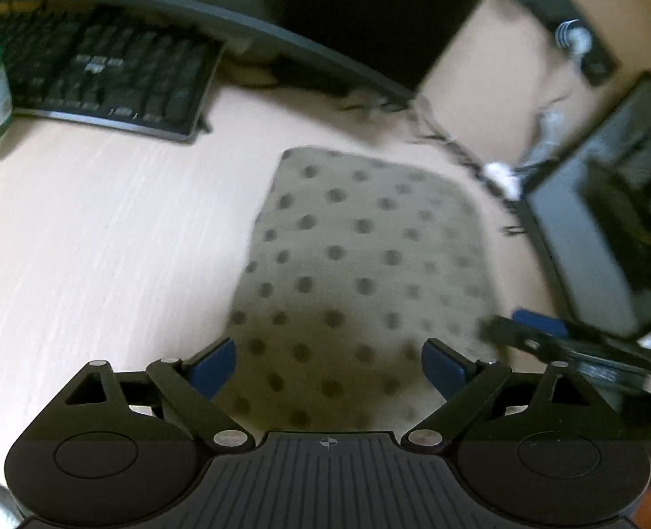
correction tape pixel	Not found
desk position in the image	83,245
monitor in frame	Yes
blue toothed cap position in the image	Blue toothed cap not visible
